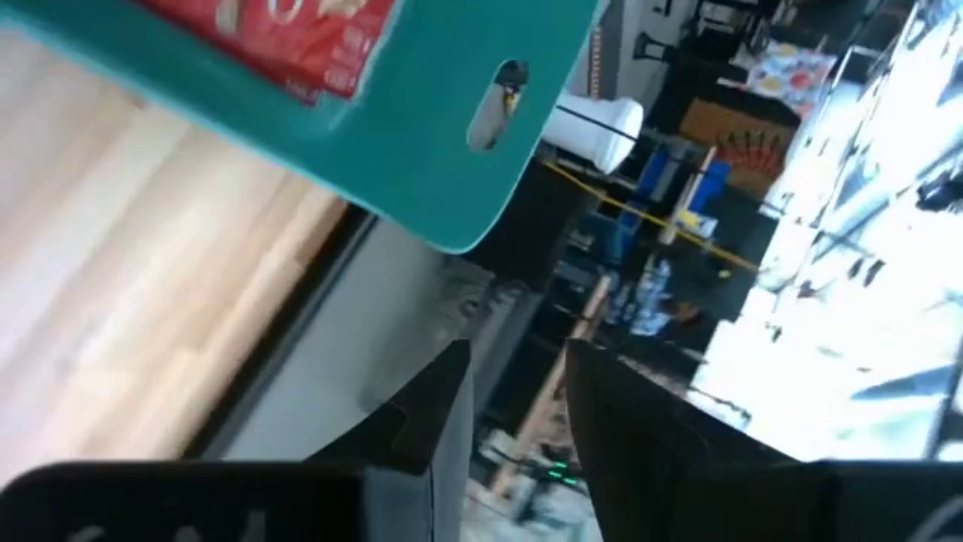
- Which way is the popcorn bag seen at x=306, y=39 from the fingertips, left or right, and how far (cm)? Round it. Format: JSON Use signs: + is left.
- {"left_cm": 9}
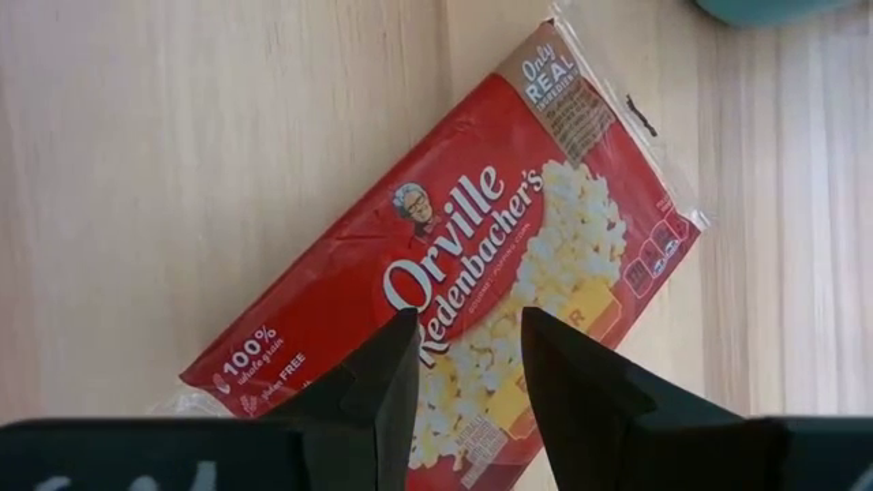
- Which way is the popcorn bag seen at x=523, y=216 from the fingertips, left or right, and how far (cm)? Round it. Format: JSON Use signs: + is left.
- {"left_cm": -2}
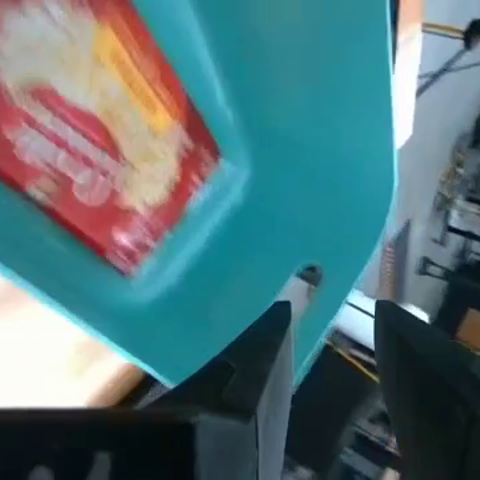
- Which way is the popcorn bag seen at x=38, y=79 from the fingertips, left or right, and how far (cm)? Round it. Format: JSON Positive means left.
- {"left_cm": 12}
